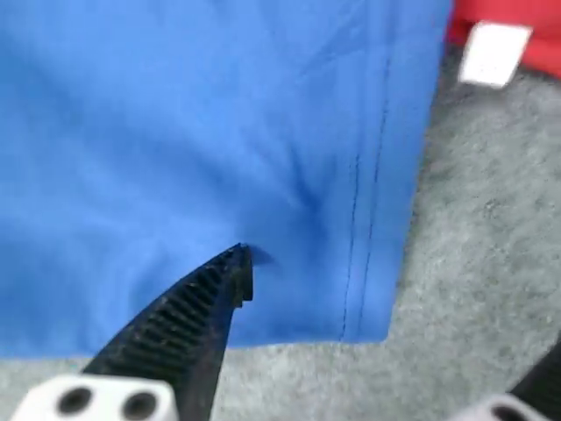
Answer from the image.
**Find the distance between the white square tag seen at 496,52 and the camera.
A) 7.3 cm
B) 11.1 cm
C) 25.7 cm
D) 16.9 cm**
B) 11.1 cm

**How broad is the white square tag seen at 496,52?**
1.6 cm.

